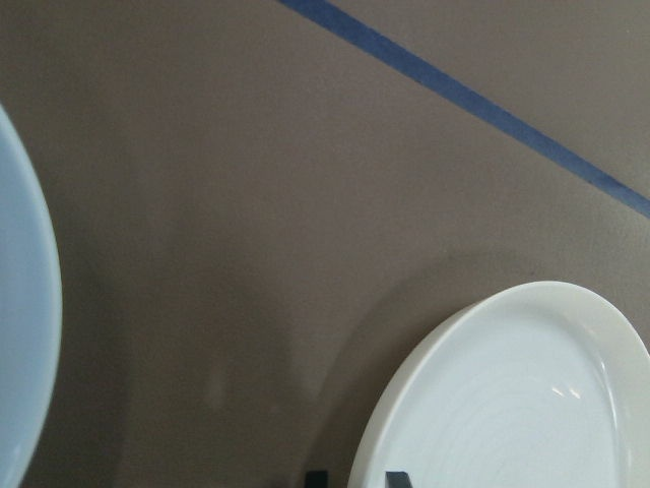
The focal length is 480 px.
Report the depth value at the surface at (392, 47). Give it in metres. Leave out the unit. 0.177
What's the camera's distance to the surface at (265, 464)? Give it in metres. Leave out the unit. 0.147
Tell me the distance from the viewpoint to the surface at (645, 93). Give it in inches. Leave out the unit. 10.2
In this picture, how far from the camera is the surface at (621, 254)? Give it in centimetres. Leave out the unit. 24.3
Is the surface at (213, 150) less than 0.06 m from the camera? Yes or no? no
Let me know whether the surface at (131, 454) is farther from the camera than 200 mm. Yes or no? no
